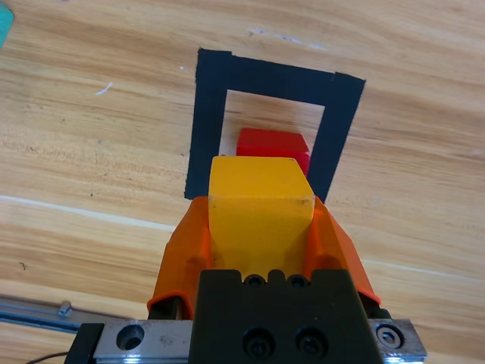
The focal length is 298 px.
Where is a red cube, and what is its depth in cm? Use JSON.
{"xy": [274, 145], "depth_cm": 16.6}
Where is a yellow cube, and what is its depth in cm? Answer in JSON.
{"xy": [259, 213], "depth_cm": 11.5}
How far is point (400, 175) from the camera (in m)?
0.204
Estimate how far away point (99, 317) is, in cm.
28.0
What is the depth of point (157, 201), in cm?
22.4
